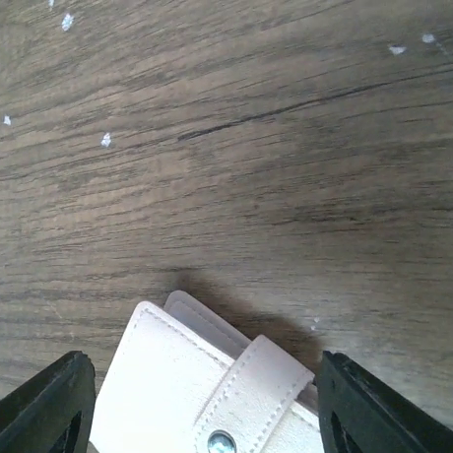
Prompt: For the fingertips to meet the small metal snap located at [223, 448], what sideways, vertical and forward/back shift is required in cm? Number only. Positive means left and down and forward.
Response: -0.6, 4.3, 1.1

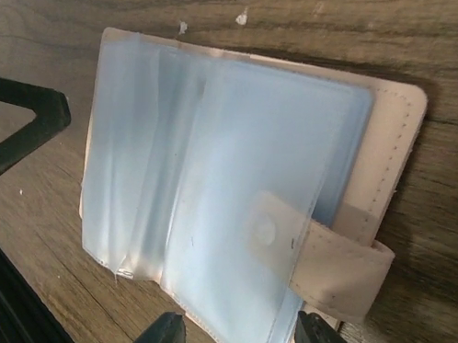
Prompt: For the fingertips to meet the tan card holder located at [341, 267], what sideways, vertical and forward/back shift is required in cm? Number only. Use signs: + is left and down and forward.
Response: -2.6, -1.7, 0.7

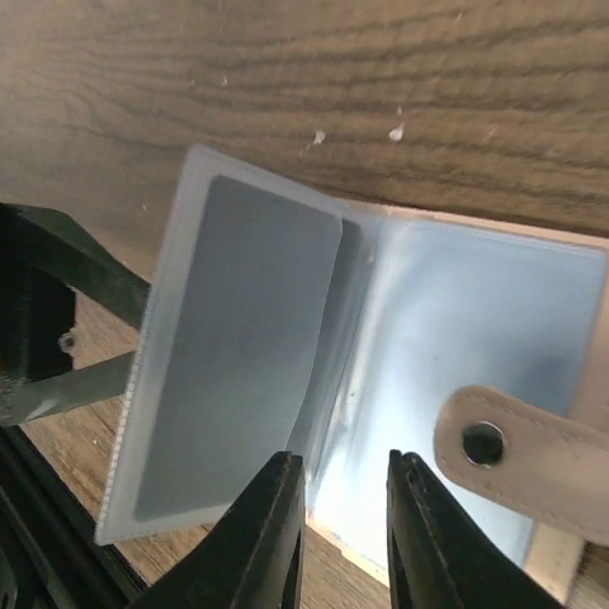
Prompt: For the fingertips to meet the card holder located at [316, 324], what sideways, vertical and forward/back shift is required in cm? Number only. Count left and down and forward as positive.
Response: 0.9, -0.2, 6.2

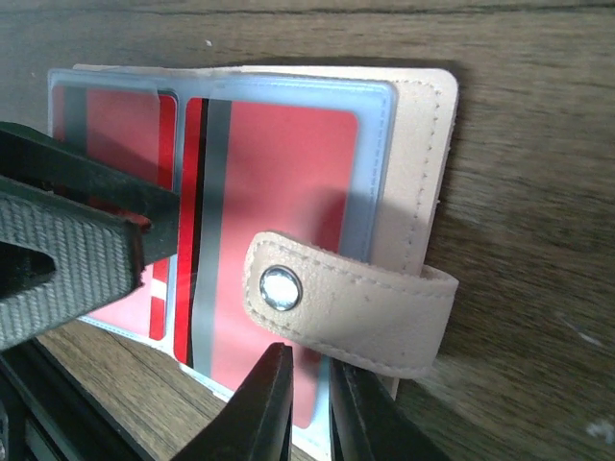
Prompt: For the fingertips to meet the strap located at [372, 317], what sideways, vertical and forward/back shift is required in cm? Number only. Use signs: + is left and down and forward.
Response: -1.2, -2.5, -1.2

